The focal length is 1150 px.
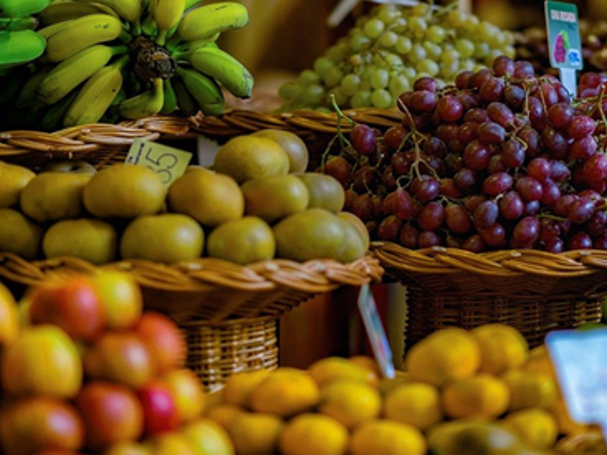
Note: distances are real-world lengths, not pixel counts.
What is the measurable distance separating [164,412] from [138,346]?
0.24 ft

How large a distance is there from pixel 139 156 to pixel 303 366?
0.81m

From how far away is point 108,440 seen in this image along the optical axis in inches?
44.5

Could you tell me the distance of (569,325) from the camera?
75.4 inches

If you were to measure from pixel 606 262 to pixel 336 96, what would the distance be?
2.60 feet

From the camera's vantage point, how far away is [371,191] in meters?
2.02

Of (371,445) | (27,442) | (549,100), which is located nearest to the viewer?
(27,442)

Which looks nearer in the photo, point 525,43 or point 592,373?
point 592,373

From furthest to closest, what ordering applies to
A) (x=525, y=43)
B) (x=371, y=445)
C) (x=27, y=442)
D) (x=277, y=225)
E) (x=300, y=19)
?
1. (x=300, y=19)
2. (x=525, y=43)
3. (x=277, y=225)
4. (x=371, y=445)
5. (x=27, y=442)

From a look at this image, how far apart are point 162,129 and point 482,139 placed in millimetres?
546

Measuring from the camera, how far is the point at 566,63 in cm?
218

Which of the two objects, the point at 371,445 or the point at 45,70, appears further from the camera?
the point at 45,70

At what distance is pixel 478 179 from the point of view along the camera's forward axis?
74.9 inches

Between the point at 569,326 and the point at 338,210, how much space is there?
1.62 ft

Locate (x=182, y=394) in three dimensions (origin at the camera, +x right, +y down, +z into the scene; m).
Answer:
(-0.13, 0.18, 1.22)

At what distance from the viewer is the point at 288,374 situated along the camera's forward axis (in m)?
1.41

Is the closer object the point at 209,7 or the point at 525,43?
the point at 209,7

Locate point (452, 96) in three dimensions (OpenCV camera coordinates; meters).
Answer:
(0.26, -0.23, 1.97)

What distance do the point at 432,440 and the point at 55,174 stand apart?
0.67m

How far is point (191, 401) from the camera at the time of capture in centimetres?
122

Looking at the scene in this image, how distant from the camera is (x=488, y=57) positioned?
2515 mm

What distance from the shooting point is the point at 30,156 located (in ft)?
5.99

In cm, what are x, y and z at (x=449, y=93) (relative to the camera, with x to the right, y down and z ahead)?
(26, -24, 201)
